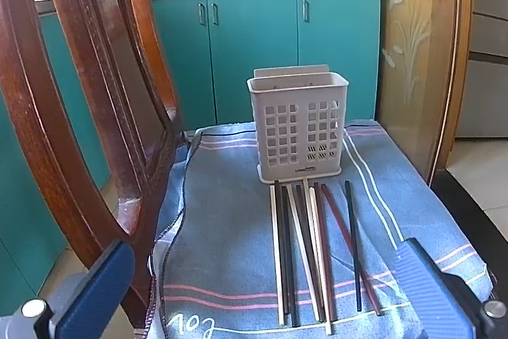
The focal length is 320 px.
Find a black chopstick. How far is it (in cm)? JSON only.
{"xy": [349, 198], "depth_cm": 45.3}
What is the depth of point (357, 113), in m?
1.661
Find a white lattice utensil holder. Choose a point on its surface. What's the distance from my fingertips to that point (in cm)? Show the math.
Where the fingertips would meet: pixel (261, 236), depth ~ 13.1 cm
White lattice utensil holder: pixel (298, 104), depth ~ 45.9 cm
Forward = object depth - fingertip depth = 45.9 - 13.1 = 32.8 cm
Right of the fingertips ~ 5.2 cm
Down from the fingertips ~ -10.5 cm
Distance = sqrt(forward**2 + right**2 + down**2) = sqrt(32.8**2 + 5.2**2 + (-10.5)**2) = 34.8 cm
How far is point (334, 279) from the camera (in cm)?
33.2
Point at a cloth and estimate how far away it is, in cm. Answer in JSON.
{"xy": [212, 318], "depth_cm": 28.9}
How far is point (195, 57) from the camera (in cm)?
147.4
